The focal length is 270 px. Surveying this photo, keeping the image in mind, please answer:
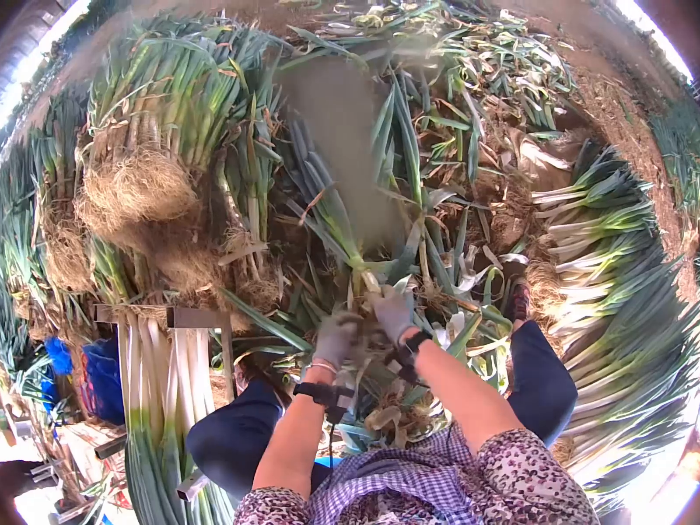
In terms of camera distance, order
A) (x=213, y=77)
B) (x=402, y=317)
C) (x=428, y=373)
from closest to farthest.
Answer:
(x=428, y=373) → (x=402, y=317) → (x=213, y=77)

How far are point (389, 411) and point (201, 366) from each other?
1.393 feet

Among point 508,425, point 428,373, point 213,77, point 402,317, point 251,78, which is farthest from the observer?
point 251,78

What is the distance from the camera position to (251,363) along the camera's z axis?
0.682 m

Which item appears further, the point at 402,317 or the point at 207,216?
the point at 207,216

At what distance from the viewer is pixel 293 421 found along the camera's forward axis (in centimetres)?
33.1

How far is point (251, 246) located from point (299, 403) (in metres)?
0.428

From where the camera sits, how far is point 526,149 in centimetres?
84.4

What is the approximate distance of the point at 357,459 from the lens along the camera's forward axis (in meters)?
0.413

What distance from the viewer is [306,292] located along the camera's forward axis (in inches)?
28.16

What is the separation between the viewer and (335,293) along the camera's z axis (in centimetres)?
72.1

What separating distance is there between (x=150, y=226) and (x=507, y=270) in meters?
1.023

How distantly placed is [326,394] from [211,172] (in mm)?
665

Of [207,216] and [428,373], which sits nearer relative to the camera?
[428,373]

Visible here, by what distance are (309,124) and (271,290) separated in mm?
570

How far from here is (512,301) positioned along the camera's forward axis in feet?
2.498

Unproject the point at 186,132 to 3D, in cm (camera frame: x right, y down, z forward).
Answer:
(-48.0, -38.4, 61.5)

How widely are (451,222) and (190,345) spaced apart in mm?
783

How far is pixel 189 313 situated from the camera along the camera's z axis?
1.476 feet

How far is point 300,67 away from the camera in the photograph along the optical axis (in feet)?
2.919

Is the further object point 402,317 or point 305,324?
point 305,324

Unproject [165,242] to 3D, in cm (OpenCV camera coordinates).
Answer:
(-44.1, -4.9, 53.2)

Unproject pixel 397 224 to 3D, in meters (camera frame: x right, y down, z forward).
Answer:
(0.129, -0.102, 0.713)
